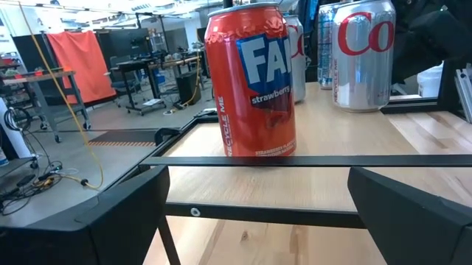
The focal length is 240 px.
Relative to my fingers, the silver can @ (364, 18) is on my right.
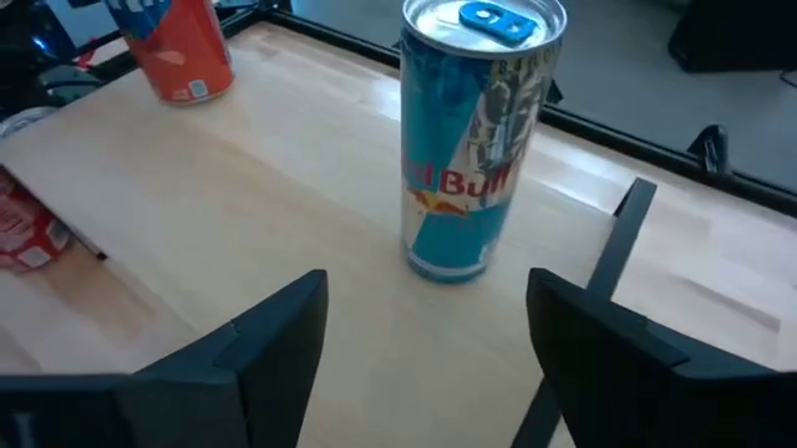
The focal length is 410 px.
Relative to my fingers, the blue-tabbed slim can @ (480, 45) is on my right.
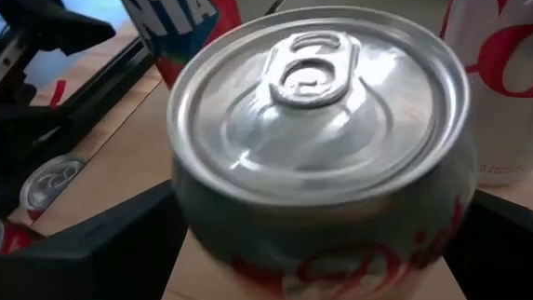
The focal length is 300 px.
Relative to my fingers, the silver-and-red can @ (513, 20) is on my right.
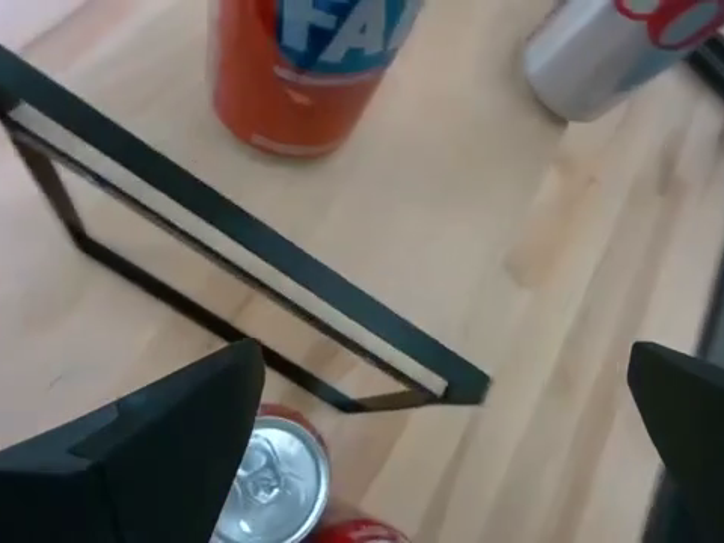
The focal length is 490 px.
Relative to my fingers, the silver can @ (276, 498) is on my left.
